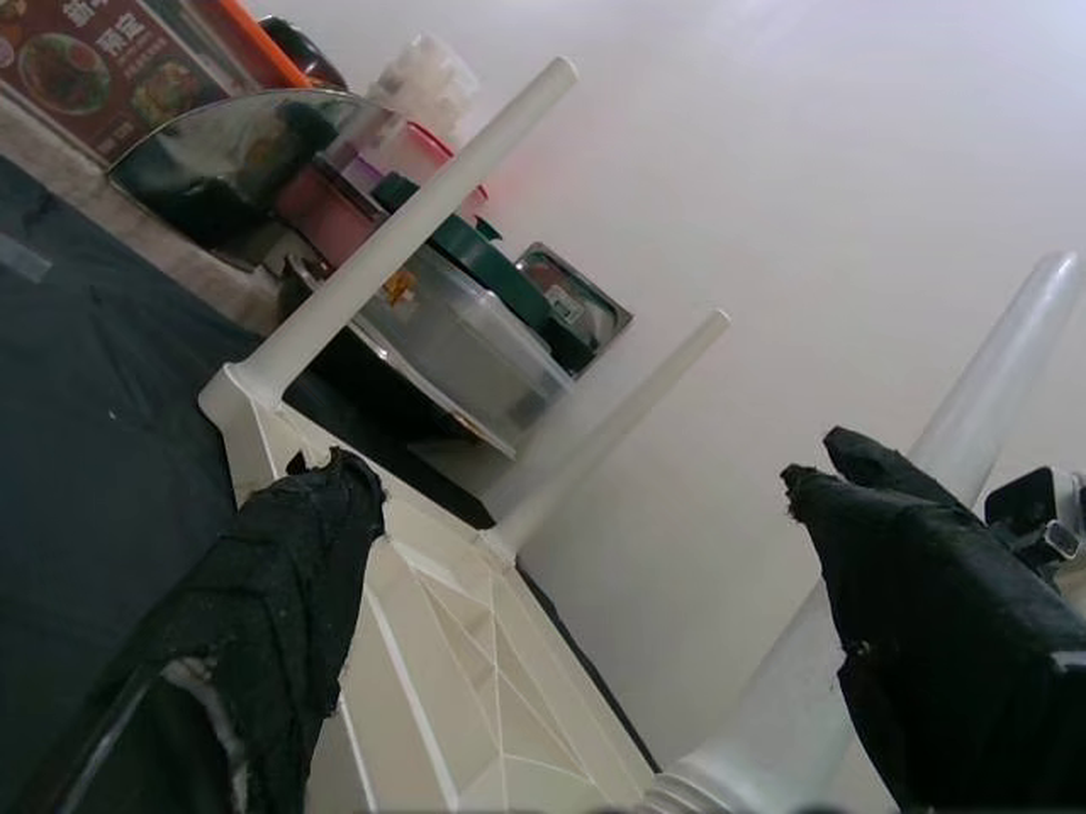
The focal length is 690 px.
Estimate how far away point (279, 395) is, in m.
0.58
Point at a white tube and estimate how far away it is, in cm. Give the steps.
Location: (567, 475)
Opposite edges: (499, 547), (729, 317)
Apparent size = √((729 − 499)² + (547 − 317)²) = 325 px
True size ≈ 37.6 cm
Depth = focal length × true size / apparent size = 690 × 37.6 / 325 = 79.8 cm
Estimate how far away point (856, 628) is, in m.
0.09
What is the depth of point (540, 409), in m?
1.07
